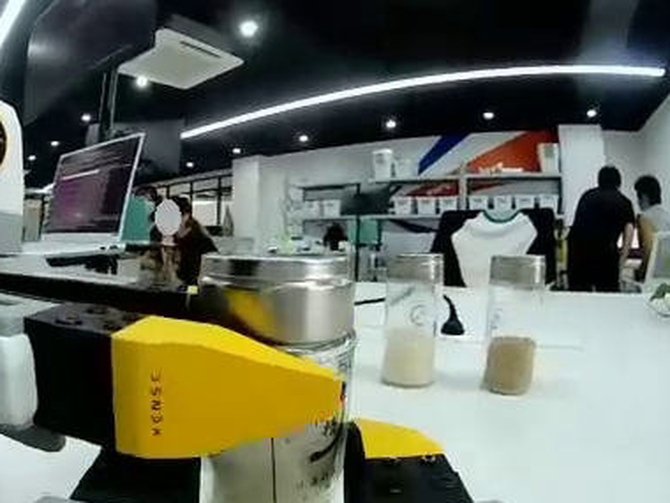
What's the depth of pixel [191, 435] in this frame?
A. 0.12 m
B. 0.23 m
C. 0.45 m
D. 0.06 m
D.
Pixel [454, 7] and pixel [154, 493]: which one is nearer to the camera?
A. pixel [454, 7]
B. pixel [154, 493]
B.
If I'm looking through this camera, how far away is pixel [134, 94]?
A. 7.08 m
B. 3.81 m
B.
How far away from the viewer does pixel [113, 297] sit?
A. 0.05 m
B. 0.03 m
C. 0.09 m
C.
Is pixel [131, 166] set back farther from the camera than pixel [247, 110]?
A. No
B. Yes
A.
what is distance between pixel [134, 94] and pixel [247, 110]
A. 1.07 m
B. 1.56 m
B.
